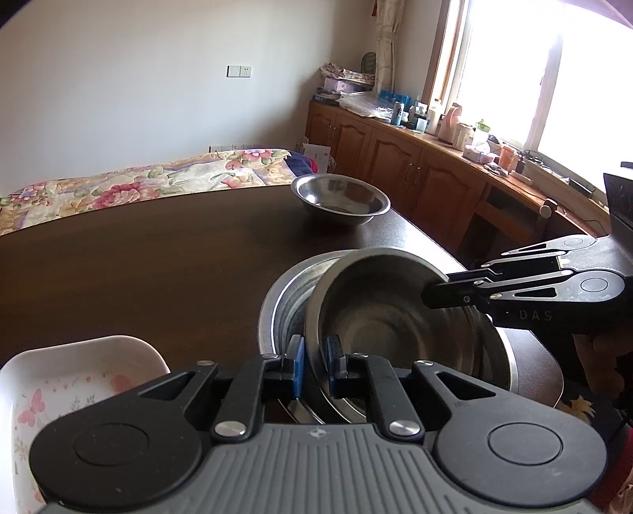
Which of the two, the spot at (409, 84) or the spot at (103, 88), is further from the camera?
Answer:
the spot at (409, 84)
Calculate the distance from the spot at (222, 131) to the spot at (103, 88).
Answer:
around 3 ft
which one is more distant the spot at (247, 104) or the spot at (423, 47)
Answer:
the spot at (247, 104)
How far does the spot at (149, 392) sit from the spot at (423, 47)?
Answer:
around 7 ft
Which object has the greater depth, the spot at (149, 392) or the spot at (222, 131)?
Answer:
the spot at (222, 131)
What's the depth to the spot at (363, 63)?
Answer:
around 6 ft
